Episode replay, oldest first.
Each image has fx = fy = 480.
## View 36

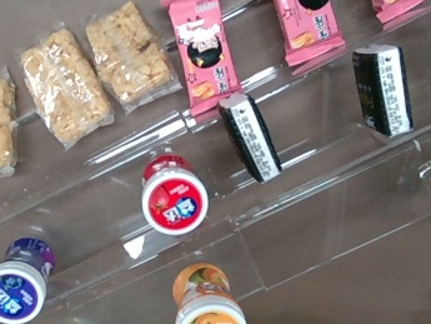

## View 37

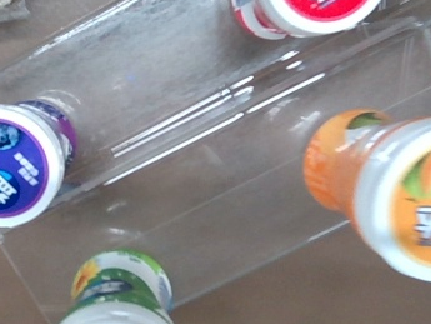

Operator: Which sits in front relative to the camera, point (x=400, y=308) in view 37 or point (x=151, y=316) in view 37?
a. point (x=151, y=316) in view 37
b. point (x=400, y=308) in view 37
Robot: a
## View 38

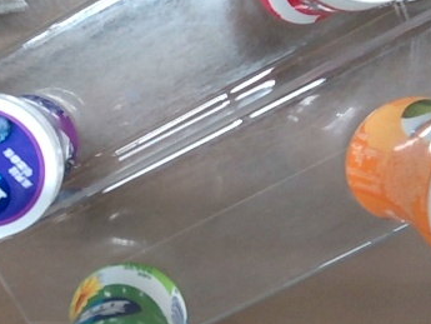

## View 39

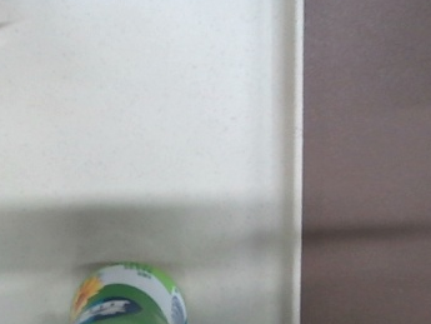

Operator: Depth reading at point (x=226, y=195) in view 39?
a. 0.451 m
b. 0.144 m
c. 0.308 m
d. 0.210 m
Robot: d
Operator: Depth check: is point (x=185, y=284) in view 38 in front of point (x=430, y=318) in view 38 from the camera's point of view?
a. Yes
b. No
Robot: a
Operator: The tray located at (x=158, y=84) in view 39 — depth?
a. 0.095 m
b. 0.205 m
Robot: b
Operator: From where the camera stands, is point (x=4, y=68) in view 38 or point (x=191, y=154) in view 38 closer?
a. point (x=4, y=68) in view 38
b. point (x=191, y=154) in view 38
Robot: b
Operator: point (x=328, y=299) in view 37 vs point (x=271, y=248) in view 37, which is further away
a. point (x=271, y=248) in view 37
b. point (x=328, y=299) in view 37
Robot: b
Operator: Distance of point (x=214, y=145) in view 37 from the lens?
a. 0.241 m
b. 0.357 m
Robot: a
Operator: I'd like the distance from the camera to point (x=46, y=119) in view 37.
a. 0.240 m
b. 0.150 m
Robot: a
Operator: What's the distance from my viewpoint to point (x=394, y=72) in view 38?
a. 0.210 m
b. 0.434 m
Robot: a
